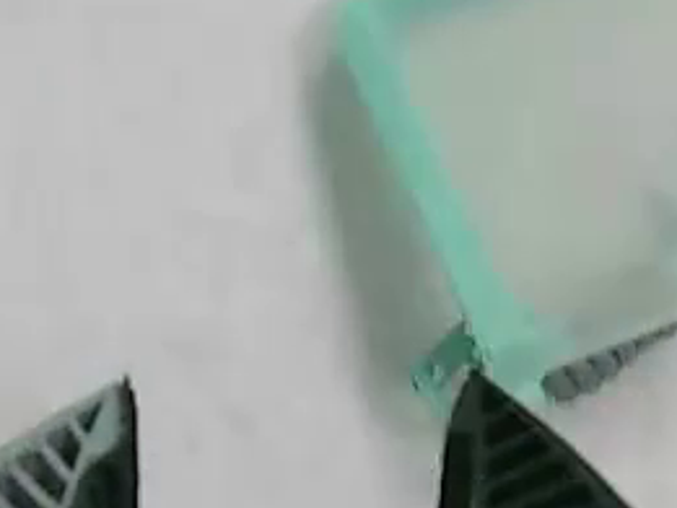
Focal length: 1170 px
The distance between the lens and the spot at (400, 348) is 29.9 cm.
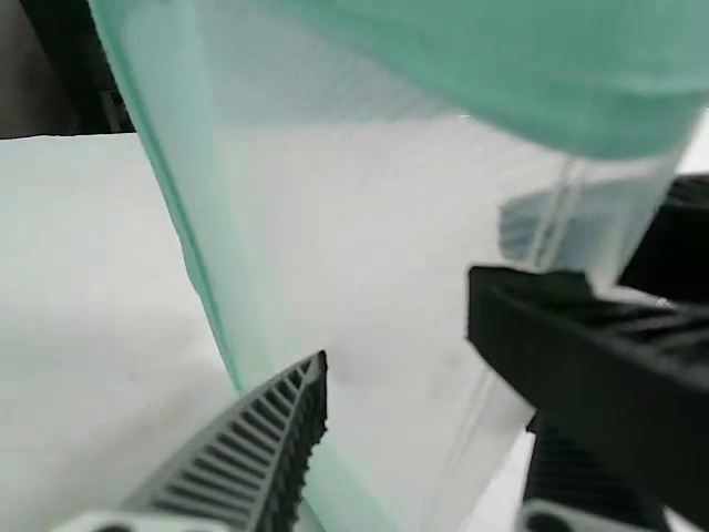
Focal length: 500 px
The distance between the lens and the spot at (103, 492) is 22.6 cm.
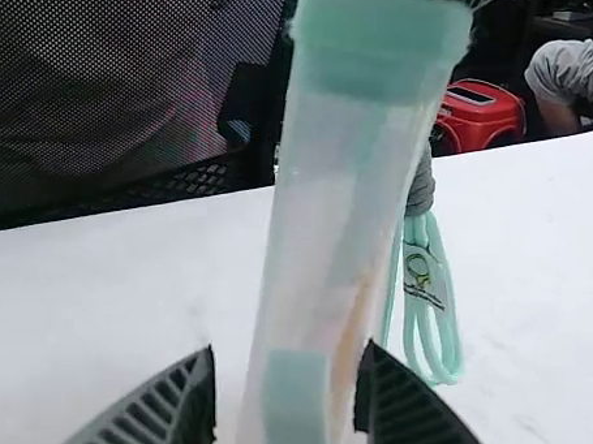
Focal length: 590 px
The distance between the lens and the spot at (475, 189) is 60.1 cm.
